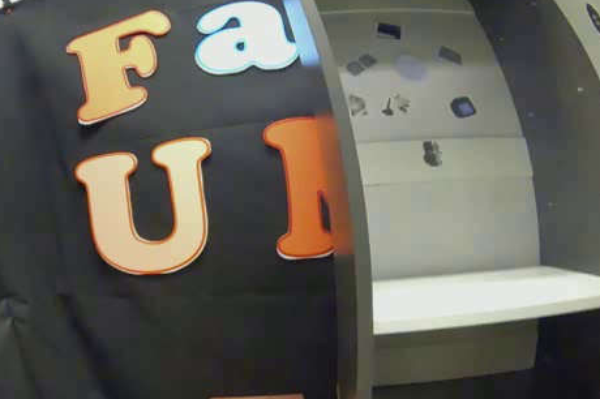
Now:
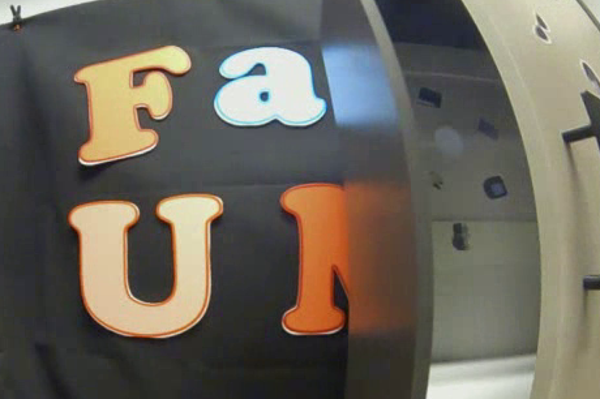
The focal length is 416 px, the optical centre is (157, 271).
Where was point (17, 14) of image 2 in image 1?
[7, 0]
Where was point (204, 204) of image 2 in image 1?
[194, 146]
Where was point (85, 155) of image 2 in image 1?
[83, 116]
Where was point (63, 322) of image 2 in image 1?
[79, 269]
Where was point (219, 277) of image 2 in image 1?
[215, 211]
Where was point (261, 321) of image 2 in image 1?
[258, 249]
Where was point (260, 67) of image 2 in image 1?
[234, 20]
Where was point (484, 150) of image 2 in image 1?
[449, 74]
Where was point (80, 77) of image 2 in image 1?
[71, 48]
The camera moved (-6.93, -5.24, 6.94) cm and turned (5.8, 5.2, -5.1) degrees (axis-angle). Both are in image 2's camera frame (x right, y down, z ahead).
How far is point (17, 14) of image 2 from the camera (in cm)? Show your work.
Same point in image 1: (7, 0)
Lens distortion: too large to triangulate
Depth by eye ≈ 98.2 cm
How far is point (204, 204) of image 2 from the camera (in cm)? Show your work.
Same point in image 1: (194, 146)
Lens distortion: too large to triangulate
Depth by eye ≈ 77.5 cm
